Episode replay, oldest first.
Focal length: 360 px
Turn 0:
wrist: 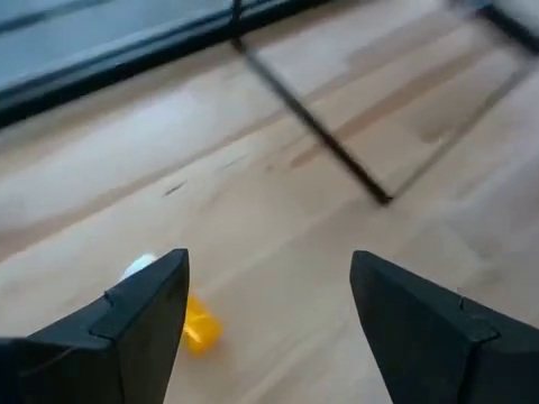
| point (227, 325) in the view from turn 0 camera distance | 8.5in |
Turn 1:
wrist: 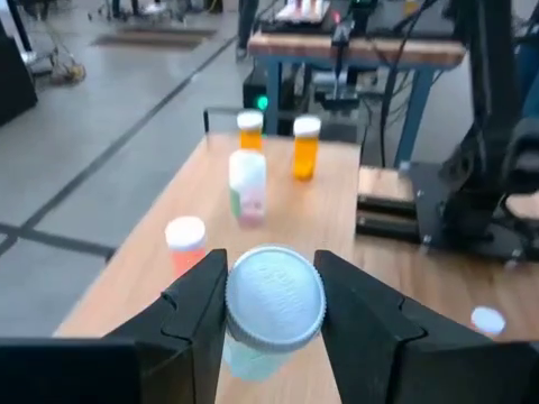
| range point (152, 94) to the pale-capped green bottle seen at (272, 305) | 134.6in |
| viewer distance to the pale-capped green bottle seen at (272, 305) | 3.5in |
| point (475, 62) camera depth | 18.1in |
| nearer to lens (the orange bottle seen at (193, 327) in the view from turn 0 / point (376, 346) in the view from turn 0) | point (376, 346) in the view from turn 0 |
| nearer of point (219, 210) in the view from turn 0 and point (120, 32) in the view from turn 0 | point (219, 210) in the view from turn 0 |
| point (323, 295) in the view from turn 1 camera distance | 3.7in |
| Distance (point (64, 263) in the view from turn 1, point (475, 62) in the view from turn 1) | 67.6in |
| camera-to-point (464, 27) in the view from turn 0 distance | 15.6in |
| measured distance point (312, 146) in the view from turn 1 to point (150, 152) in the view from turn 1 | 86.6in |
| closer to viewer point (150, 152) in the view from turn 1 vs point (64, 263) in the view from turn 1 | point (64, 263) in the view from turn 1 |
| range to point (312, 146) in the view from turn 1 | 14.5in |
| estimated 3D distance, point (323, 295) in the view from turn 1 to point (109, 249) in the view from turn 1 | 69.9in |
